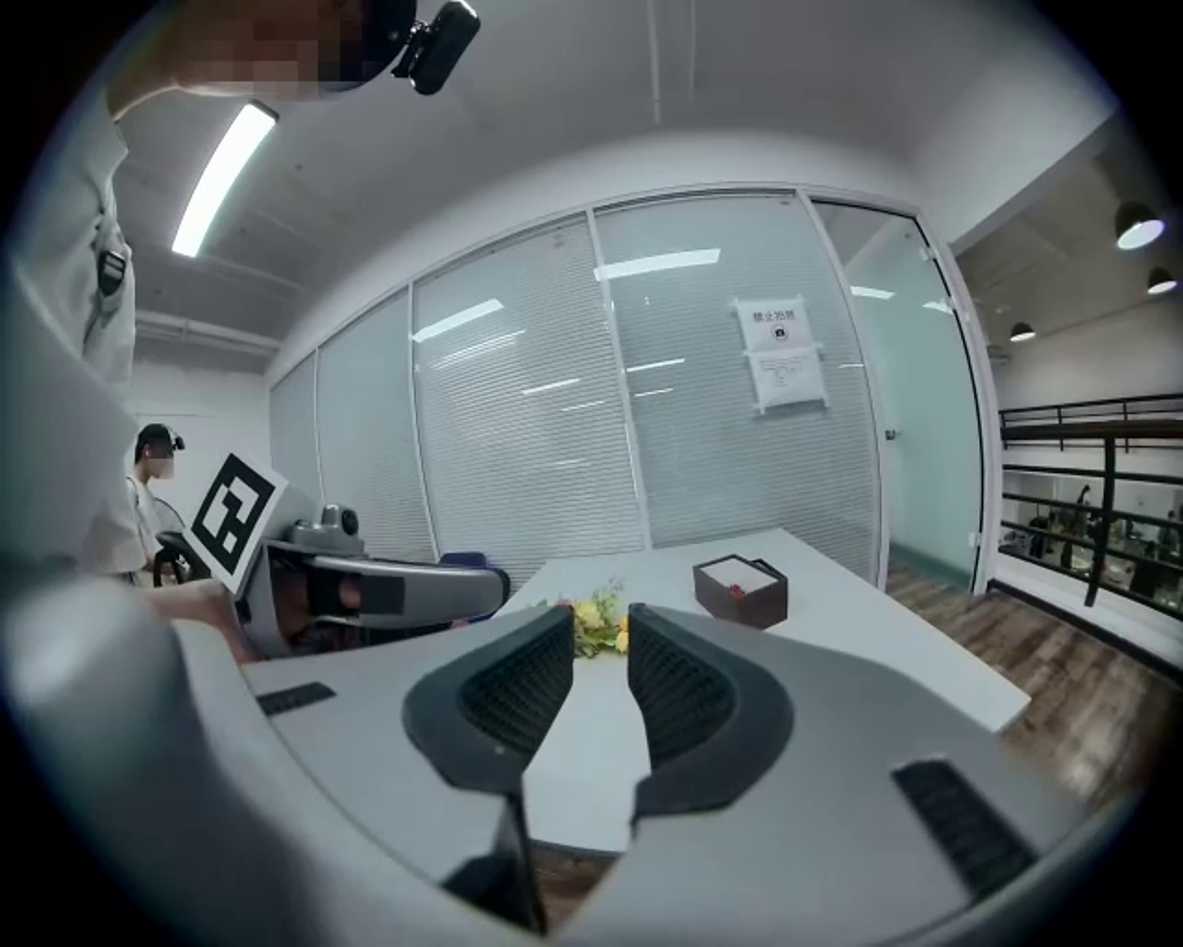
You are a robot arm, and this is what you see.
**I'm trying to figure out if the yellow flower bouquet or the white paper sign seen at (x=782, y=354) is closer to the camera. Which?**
the yellow flower bouquet

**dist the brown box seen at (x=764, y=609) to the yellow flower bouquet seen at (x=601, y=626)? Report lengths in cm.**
33.2 cm

